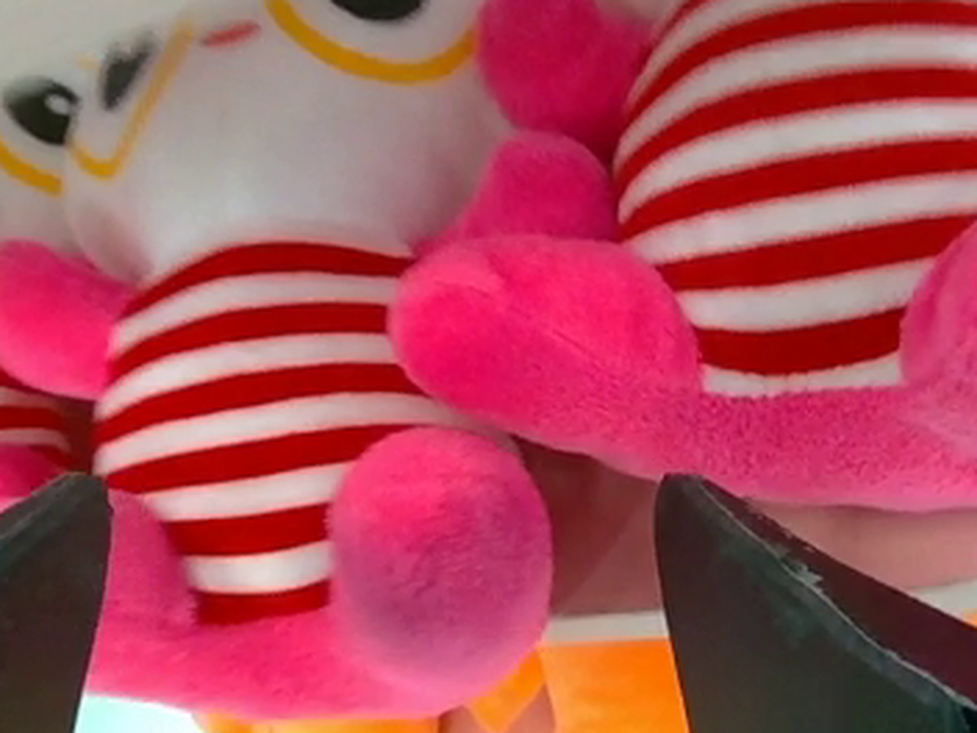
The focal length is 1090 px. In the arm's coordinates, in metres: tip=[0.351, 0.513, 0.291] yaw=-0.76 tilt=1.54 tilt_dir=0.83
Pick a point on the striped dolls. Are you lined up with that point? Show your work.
Striped dolls: at (439, 559)
Spot straight below the gripper: (380, 498)
Error right in the image ≈ -0.001 m
Error up in the image ≈ 0.001 m
Image right, in the arm's axes = (cos(yaw), sin(yaw)) = (cos(-0.76), sin(-0.76)) = (0.725, -0.689)
Image up, in the arm's axes = (-sin(yaw), cos(yaw)) = (0.689, 0.725)
Move = error right * image right + error up * image up = -0.001 * (0.725, -0.689) + 0.001 * (0.689, 0.725) = (0.000, 0.001) m
New position = tip + move = (0.351, 0.513) + (0.000, 0.001) = (0.351, 0.514) m
Length of the move = sqrt(0.000^2 + 0.001^2) = 0.001 m
Lined up (within 0.02 m)? 0.001 < 0.02, so yes
